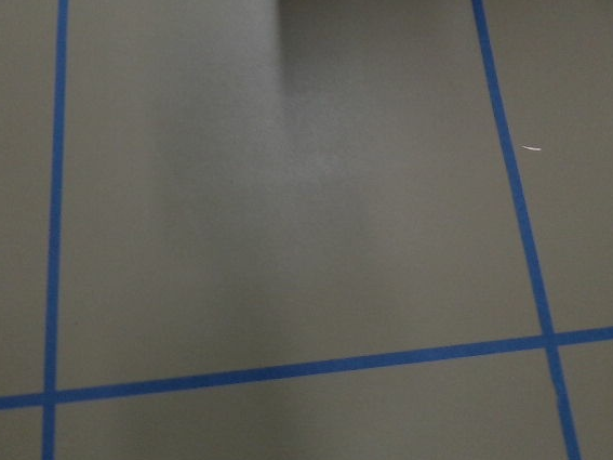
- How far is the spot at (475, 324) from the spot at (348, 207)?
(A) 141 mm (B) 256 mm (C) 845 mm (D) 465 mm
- A
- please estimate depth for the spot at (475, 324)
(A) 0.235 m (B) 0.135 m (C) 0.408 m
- C
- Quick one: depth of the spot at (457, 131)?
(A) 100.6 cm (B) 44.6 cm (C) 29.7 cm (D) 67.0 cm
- B
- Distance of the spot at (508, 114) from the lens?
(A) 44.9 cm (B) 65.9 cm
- A
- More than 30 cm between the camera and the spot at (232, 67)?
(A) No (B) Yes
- B
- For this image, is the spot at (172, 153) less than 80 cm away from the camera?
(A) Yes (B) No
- A
